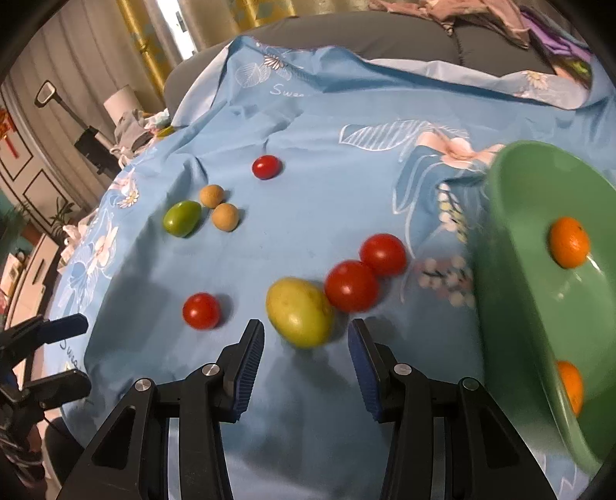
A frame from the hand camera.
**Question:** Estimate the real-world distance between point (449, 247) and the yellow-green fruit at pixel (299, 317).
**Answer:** 90 millimetres

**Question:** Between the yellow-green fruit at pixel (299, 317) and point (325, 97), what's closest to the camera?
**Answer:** The yellow-green fruit at pixel (299, 317)

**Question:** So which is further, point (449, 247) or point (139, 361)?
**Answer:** Point (139, 361)

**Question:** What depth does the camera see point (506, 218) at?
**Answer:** 63 millimetres

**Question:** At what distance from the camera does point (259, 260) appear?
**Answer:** 183 millimetres

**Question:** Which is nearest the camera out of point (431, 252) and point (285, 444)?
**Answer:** Point (285, 444)

